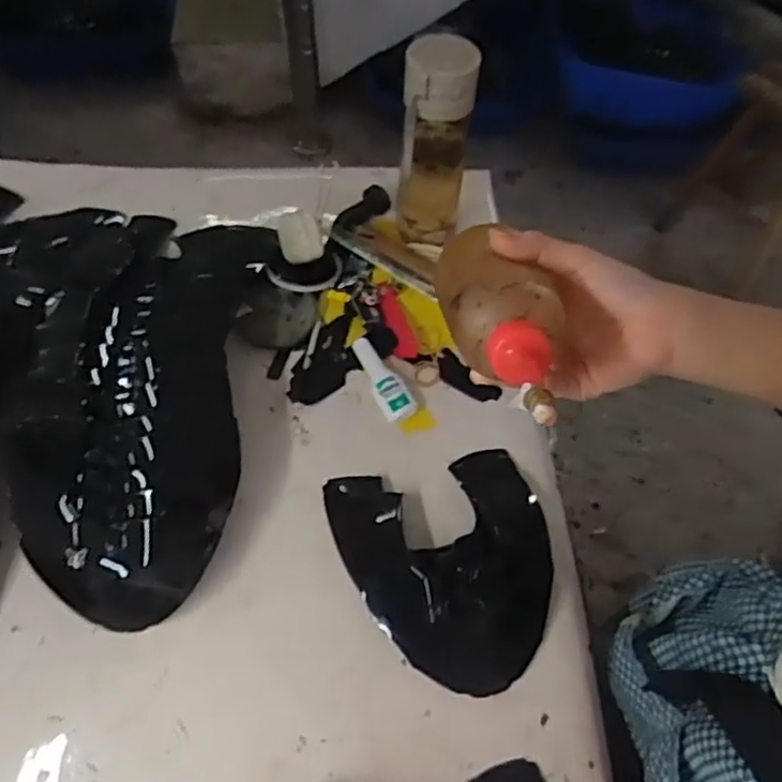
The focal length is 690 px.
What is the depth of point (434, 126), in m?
0.667
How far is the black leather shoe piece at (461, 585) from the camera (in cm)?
56.6
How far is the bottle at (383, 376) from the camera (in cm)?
66.9
